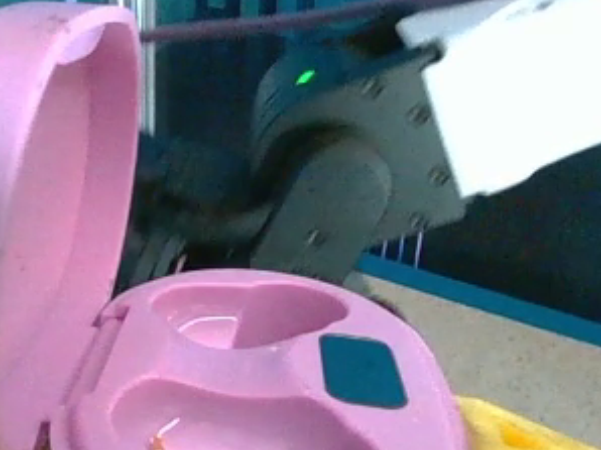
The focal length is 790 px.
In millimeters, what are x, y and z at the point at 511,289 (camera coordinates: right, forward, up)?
(210, 809, -63)

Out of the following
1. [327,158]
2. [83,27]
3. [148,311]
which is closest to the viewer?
[83,27]

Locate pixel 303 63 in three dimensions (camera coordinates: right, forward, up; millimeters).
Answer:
(1, 281, 58)

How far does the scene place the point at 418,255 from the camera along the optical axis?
2.760 ft

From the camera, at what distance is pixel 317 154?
23.9 cm

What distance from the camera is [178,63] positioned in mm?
886

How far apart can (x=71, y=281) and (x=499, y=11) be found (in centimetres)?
19.0

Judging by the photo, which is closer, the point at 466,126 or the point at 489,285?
the point at 466,126

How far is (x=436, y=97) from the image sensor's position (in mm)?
246

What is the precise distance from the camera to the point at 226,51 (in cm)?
85.2

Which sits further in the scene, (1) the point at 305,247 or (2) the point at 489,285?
(2) the point at 489,285

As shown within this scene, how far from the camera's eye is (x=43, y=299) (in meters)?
0.08

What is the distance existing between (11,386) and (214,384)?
0.062 ft

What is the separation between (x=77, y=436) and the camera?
6.6 centimetres

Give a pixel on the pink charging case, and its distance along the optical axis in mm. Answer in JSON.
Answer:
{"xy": [251, 446], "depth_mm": 75}

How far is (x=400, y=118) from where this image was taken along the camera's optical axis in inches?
9.74

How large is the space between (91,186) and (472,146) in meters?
0.18

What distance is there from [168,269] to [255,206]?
0.132ft
